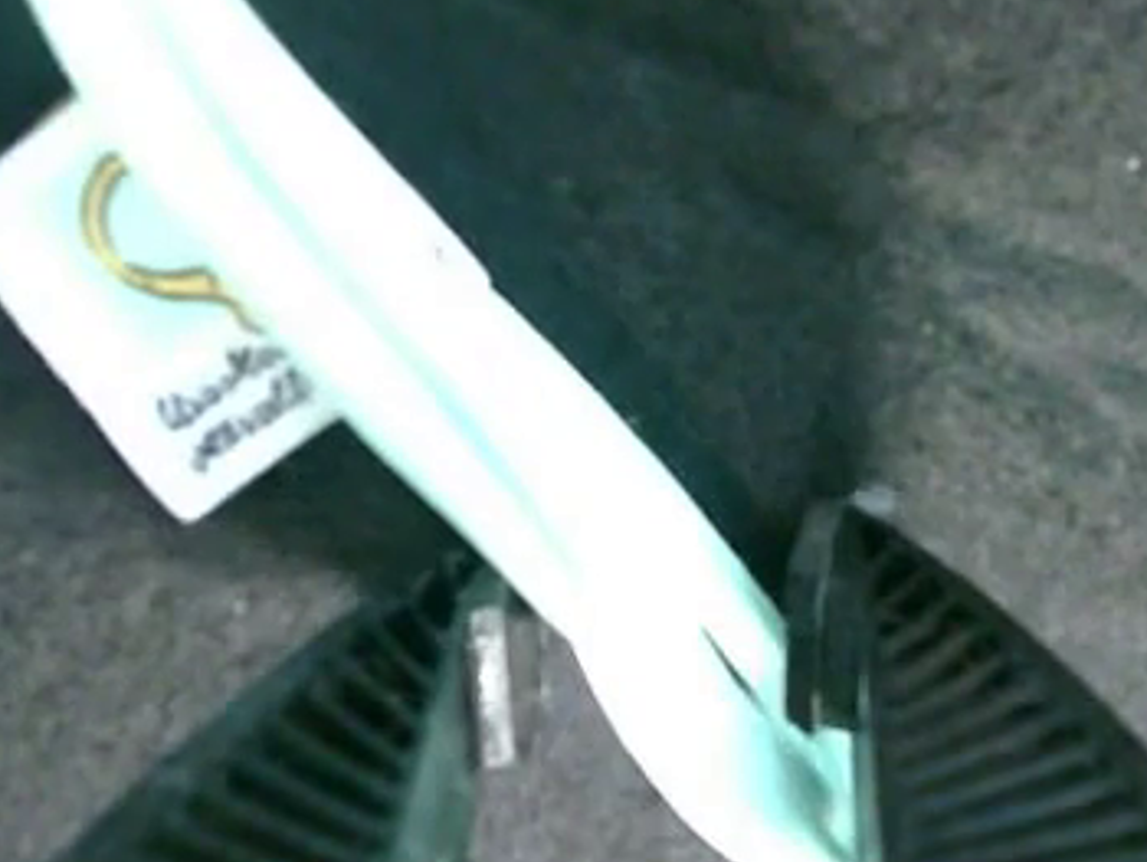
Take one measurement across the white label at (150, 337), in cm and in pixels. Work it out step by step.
Actual size ~ 3.2 cm
Opposite edges: (2, 154), (259, 473)
Size in the image = sqrt((259 - 2)**2 + (473 - 154)**2) = 410 px
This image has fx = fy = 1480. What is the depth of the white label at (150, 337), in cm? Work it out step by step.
Distance = focal length * actual size / size in the image = 1480 * 3.2 / 410 = 11.6 cm
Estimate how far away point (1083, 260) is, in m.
0.14
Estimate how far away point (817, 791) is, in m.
0.13
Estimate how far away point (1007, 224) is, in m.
0.14
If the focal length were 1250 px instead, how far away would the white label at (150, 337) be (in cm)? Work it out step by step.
Distance = focal length * actual size / size in the image = 1250 * 3.2 / 410 = 9.8 cm
